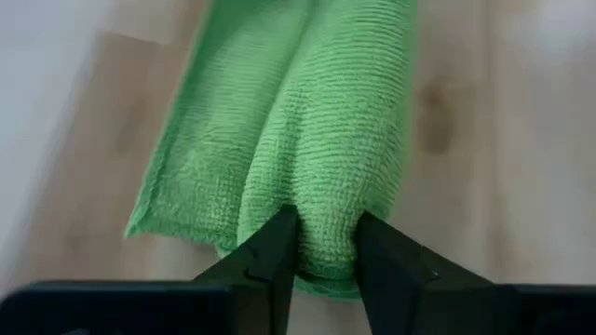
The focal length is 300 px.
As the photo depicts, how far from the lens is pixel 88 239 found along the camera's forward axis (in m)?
0.09

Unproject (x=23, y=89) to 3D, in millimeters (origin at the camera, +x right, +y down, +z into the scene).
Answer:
(-91, -26, 98)

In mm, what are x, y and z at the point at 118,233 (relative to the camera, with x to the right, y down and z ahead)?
(-57, 20, 94)

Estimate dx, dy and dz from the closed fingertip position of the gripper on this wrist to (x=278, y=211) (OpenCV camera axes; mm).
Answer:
(-17, -5, -10)

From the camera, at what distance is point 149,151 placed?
101 mm

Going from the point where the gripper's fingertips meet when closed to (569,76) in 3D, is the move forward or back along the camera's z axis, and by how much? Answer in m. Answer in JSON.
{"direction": "forward", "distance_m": 0.026}

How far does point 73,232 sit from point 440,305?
0.10 metres

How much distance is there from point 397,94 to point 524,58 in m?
0.08

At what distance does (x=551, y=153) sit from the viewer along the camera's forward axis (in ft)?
0.41

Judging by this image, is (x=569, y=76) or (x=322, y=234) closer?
(x=322, y=234)

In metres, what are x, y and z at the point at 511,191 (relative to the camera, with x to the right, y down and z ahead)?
(0.085, 0.008, 0.120)

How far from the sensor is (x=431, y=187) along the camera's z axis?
4.50 inches

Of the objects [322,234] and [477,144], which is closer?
[322,234]

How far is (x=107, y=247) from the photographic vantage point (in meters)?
0.09

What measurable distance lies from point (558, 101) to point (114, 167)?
181mm

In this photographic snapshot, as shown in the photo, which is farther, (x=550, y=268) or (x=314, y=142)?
(x=550, y=268)

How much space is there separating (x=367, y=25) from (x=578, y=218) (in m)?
0.12

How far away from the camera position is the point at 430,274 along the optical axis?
6.2cm

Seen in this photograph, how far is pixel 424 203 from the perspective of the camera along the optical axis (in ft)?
0.37

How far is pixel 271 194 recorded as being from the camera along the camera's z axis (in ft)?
0.32

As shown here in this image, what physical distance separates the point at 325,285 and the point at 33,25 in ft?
0.43

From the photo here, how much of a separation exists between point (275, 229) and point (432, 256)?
0.134ft

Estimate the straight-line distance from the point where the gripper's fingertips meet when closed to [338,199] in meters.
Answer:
0.02

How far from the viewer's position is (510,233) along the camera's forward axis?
116mm

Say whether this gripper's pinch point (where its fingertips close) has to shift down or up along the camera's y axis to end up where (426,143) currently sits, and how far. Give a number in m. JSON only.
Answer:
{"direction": "up", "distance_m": 0.029}
